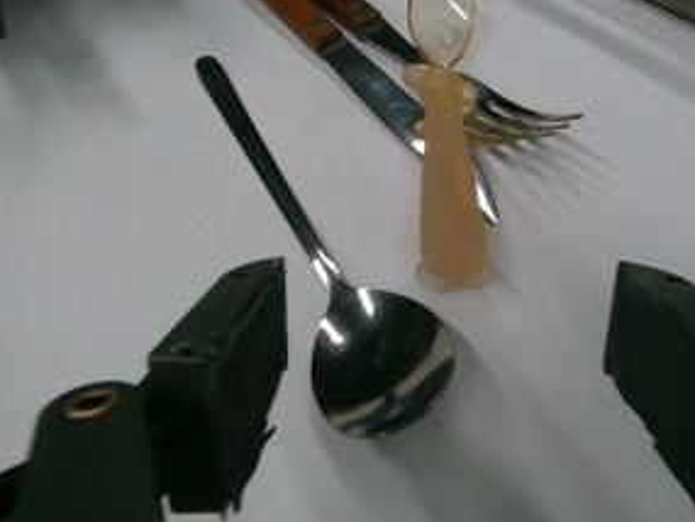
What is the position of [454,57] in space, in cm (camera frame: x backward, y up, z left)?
(-19.0, 7.4, -3.9)

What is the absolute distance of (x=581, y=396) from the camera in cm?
12.5

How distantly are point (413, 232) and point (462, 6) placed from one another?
0.10 m

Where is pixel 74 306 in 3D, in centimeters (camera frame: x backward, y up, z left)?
(-17.6, -1.4, 8.6)

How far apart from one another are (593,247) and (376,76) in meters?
0.10

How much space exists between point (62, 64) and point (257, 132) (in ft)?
0.40

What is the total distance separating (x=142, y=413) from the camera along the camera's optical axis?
0.212ft

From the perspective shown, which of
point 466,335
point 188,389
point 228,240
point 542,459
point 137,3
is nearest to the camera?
point 188,389

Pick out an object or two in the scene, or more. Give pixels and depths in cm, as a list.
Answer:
- fork (488, 113): 17.7 cm
- amber plastic spoon (447, 181): 14.7 cm

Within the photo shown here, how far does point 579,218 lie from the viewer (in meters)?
0.15

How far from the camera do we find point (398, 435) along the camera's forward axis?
0.13 meters

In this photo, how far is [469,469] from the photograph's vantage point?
0.12 m

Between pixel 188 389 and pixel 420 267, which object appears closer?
pixel 188 389

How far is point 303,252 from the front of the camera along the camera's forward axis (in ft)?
0.54

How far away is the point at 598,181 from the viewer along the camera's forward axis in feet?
0.51

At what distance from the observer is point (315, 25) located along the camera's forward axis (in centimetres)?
21.7

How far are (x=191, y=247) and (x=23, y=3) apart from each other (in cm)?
21.7

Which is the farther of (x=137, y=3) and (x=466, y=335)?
(x=137, y=3)
